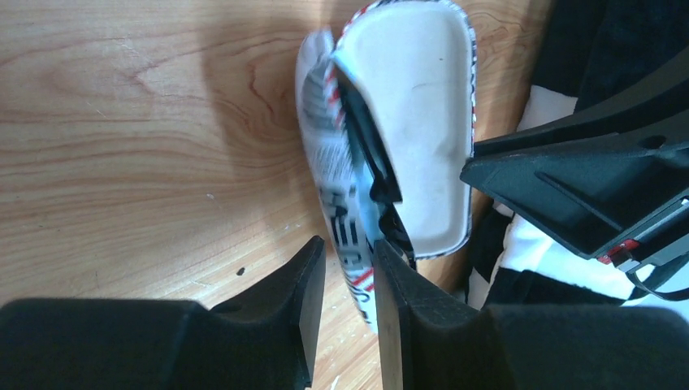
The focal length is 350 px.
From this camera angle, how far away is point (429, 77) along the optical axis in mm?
154

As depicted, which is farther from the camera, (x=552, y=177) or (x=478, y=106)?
(x=478, y=106)

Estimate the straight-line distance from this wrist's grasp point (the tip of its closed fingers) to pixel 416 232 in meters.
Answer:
0.066

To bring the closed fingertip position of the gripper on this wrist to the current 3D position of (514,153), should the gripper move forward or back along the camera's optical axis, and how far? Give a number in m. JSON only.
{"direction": "forward", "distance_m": 0.025}

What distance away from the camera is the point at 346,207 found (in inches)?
5.28

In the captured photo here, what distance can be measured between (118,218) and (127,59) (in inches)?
1.99

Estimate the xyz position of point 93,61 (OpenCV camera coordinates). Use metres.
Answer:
(-0.071, -0.038, 0.095)

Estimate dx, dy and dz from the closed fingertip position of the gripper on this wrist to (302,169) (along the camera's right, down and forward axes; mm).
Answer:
(-23, -33, 22)

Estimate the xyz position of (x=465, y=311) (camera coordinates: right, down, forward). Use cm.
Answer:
(2.4, 2.4, 7.3)

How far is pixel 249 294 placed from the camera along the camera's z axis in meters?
0.085

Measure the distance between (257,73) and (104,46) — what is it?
0.050 meters

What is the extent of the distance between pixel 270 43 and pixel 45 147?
7.9 centimetres

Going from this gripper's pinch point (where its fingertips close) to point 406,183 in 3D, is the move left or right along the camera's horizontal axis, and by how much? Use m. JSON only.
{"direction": "right", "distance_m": 0.030}

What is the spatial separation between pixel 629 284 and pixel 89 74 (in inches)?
17.45

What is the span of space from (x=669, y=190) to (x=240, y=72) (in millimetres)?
190

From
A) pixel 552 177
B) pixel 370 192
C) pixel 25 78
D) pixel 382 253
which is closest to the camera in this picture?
pixel 25 78

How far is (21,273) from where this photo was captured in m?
0.101

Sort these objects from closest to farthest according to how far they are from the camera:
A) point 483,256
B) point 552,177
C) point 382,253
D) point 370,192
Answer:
point 382,253 → point 370,192 → point 552,177 → point 483,256

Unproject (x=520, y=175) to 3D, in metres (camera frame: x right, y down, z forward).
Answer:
(0.086, -0.012, 0.177)

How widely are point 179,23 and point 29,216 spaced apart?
2.78 inches

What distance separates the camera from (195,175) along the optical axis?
0.130 metres

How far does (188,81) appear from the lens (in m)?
0.116

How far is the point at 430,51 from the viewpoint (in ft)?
0.481

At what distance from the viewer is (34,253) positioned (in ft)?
0.333

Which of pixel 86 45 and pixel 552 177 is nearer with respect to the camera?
pixel 86 45

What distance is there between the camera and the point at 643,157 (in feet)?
0.517

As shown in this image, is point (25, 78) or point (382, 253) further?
point (382, 253)
